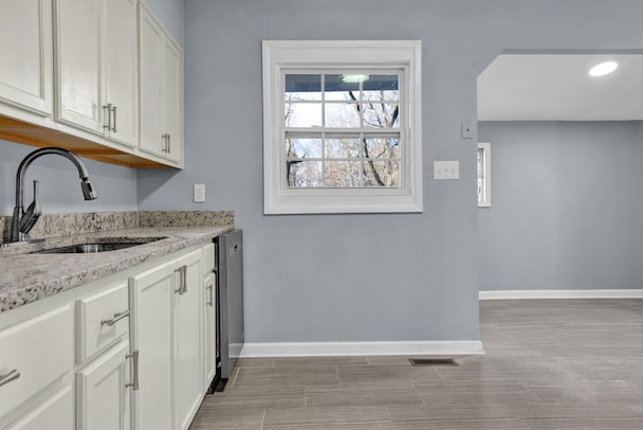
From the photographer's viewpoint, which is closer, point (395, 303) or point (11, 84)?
point (11, 84)

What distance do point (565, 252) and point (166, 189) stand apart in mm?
4163

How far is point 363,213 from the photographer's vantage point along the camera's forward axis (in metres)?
2.90

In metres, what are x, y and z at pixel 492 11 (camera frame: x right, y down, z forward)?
(1.15, -1.37, 2.92)

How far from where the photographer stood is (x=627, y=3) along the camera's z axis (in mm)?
2933

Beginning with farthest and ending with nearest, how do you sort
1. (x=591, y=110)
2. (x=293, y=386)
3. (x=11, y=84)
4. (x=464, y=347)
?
(x=591, y=110), (x=464, y=347), (x=293, y=386), (x=11, y=84)

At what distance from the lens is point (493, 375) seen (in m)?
2.50

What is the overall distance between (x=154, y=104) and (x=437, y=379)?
7.17 ft

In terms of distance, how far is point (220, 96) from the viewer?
114 inches

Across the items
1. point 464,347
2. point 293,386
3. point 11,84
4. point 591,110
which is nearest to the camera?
point 11,84

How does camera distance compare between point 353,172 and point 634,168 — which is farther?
point 634,168

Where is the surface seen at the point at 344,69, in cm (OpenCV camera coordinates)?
(16, -99, 297)

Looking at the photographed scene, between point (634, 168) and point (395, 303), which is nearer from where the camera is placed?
point (395, 303)

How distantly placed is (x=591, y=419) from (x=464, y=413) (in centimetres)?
56

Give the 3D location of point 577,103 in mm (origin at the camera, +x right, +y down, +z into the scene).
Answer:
(2626, -1142, 4437)

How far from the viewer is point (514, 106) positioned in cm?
446

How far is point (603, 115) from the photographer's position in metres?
4.63

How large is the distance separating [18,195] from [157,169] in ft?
4.44

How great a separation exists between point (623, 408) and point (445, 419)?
2.91 feet

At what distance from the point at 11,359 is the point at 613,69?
490 cm

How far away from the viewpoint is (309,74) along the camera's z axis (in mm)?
2997

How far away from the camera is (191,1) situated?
2.89 meters

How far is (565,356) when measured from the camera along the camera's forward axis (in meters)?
2.80
